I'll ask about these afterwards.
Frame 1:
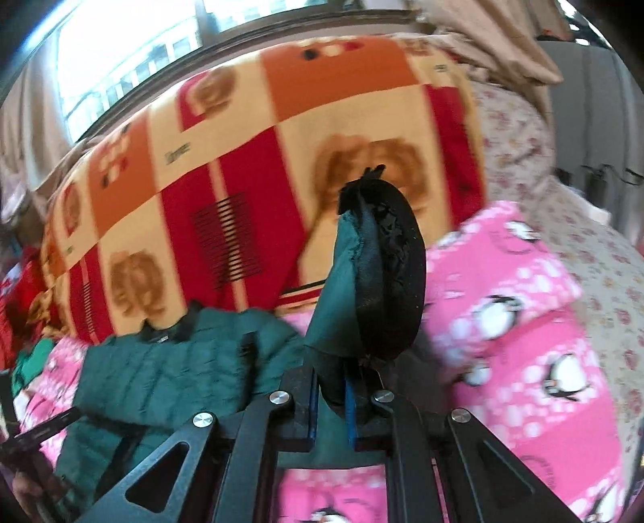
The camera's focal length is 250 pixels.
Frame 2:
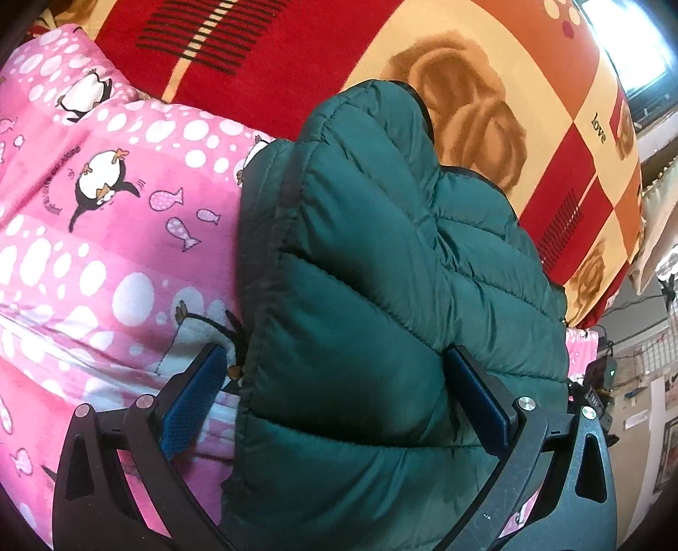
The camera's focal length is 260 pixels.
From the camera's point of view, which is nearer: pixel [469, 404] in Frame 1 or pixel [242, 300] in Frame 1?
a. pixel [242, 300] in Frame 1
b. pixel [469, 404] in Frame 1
b
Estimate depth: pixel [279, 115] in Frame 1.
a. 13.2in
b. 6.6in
a
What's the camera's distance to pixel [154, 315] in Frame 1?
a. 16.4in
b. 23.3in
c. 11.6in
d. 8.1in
a
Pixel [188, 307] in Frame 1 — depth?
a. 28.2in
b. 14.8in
b
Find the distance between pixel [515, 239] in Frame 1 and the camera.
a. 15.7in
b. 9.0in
b
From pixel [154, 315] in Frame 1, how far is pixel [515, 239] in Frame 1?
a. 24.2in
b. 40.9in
a
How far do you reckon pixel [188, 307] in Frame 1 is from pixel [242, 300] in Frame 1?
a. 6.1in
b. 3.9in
b
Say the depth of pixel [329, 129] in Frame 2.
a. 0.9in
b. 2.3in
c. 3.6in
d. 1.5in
c
